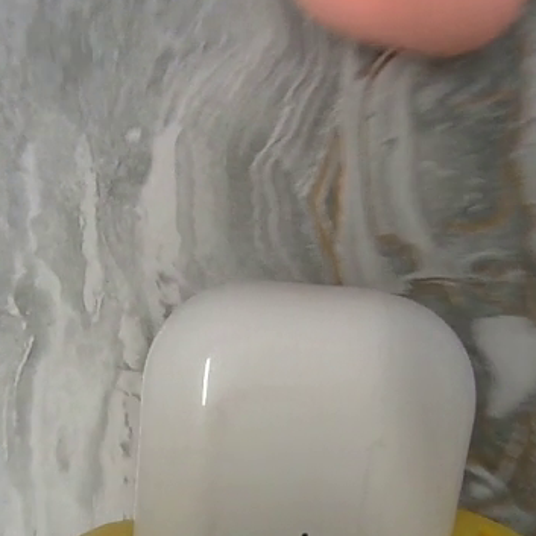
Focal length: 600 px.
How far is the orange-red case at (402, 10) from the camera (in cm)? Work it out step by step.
Physical span: about 3.8 cm
Edges: (305, 10), (520, 10)
Span in the image = 520 - 305 = 215 px
Distance = focal length * physical span / span in the image = 600 * 3.8 / 215 = 10.6 cm
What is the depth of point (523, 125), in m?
0.121
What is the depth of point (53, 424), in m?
0.115
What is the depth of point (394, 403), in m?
0.071
